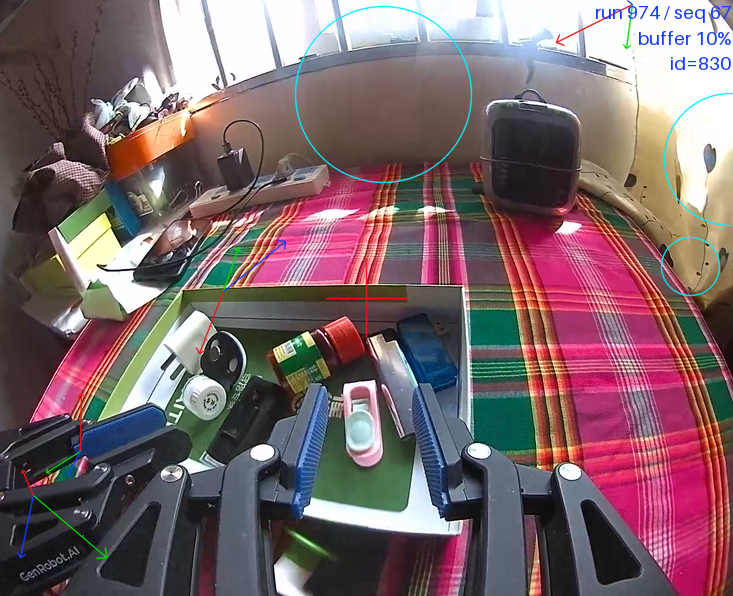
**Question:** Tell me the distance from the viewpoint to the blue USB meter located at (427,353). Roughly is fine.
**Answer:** Looks like 18 centimeters.

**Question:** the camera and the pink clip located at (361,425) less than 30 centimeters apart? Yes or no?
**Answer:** Yes

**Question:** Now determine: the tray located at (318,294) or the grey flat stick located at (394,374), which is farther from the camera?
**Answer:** the tray

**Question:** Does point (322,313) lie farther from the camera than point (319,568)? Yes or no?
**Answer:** Yes

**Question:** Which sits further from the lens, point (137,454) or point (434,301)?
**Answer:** I think point (434,301).

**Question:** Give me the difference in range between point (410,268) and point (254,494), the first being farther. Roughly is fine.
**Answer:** Around 22 centimeters, I think.

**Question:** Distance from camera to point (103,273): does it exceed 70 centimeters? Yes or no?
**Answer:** No

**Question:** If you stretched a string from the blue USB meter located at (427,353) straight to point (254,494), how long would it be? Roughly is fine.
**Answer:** About 14 centimeters, straight-line.

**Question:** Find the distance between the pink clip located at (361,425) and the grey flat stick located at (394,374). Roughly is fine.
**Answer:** That's roughly 4 centimeters.

